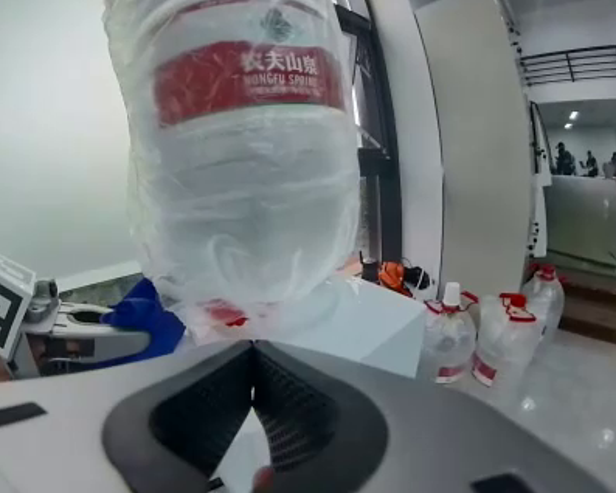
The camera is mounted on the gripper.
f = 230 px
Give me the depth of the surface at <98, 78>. 44.6 cm
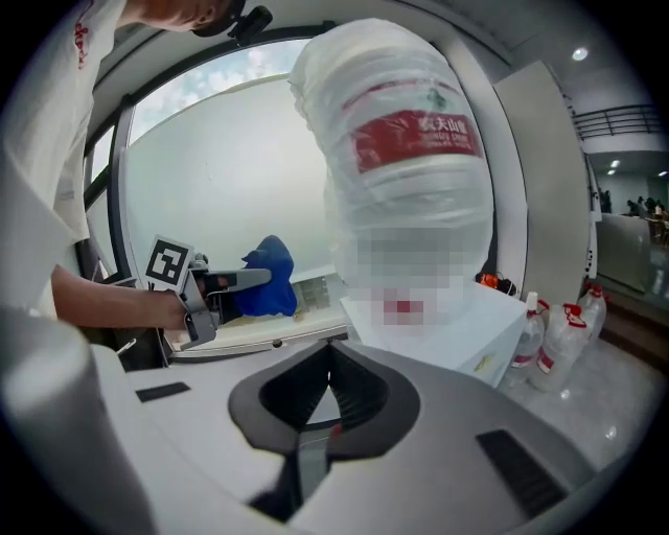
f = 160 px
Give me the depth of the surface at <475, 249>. 15.2 cm
